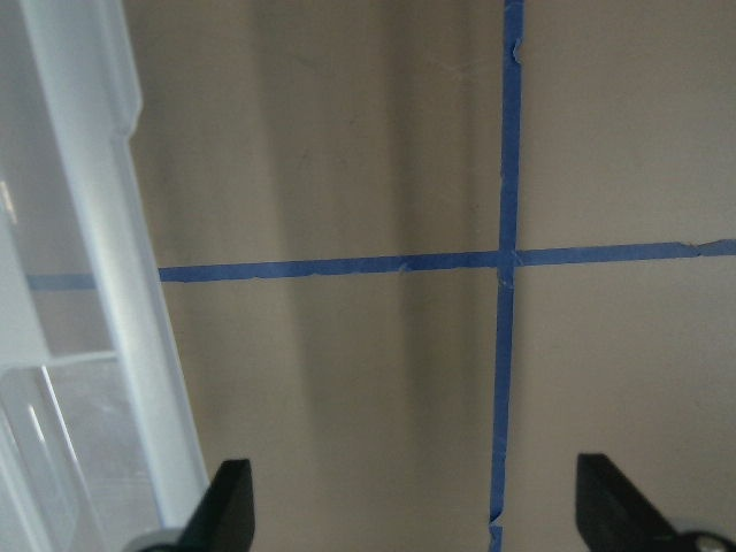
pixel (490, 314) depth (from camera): 331 mm.
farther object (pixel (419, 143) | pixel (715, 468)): Pixel (715, 468).
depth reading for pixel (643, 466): 372 mm.
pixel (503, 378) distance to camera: 347 mm.
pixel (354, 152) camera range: 297 mm.
